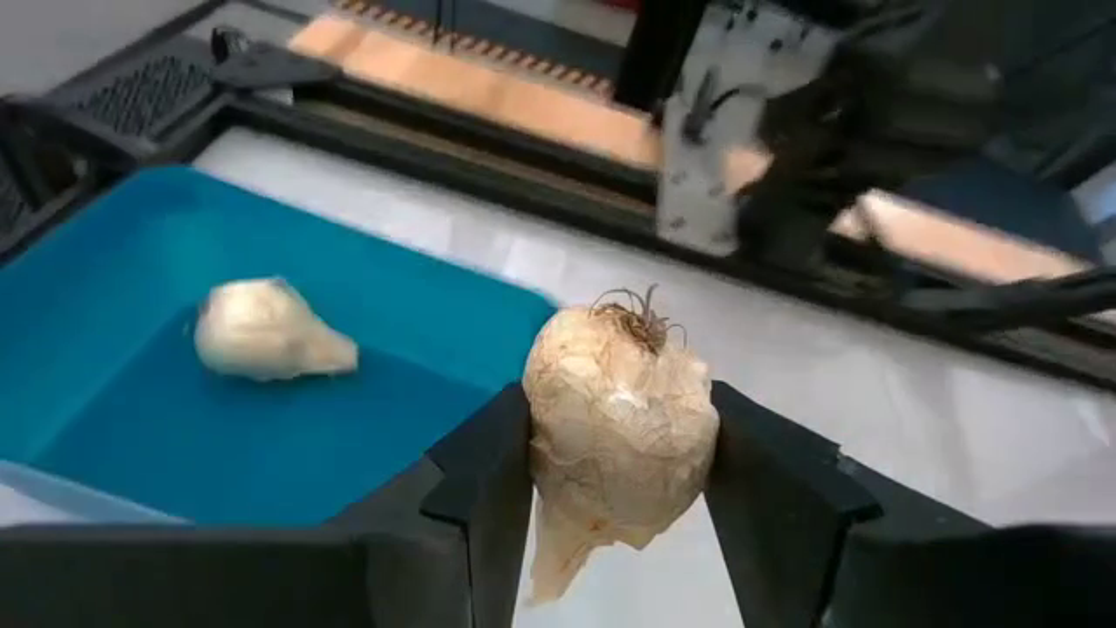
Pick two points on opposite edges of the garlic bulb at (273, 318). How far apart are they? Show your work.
Real span ≈ 4.4 cm
Edge pixels: (270, 278), (278, 379)
Span in the image = √((278 − 270)² + (379 − 278)²) = 101 px
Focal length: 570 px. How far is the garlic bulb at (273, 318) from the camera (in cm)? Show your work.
Distance from the camera = focal length × real span ÷ span in the image = 570 × 4.4 ÷ 101 = 24.8 cm
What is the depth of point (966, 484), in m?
0.322
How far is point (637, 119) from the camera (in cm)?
48.6
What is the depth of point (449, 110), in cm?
40.0
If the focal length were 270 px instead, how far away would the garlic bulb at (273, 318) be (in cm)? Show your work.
Distance from the camera = focal length × real span ÷ span in the image = 270 × 4.4 ÷ 101 = 11.8 cm
